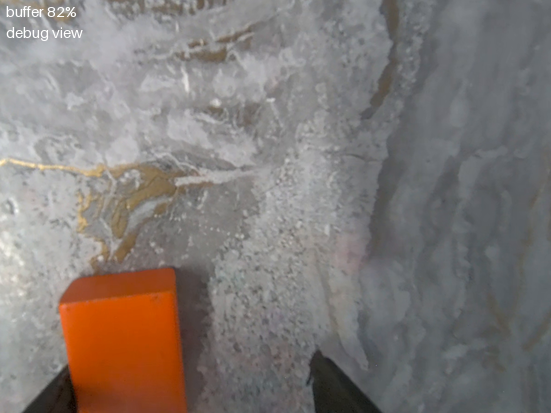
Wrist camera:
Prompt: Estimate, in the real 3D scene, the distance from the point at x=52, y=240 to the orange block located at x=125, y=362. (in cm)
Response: About 3.5 cm

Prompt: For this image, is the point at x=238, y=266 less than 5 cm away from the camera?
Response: No

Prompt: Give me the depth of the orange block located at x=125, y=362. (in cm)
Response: About 6.9 cm

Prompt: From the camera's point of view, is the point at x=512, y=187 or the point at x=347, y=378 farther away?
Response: The point at x=512, y=187

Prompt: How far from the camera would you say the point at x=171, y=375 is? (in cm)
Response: About 7.3 cm

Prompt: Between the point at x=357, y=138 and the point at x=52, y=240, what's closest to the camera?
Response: The point at x=52, y=240

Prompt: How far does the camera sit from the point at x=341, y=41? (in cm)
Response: About 8.7 cm

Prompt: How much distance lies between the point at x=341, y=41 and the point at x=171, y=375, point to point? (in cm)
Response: About 9.0 cm

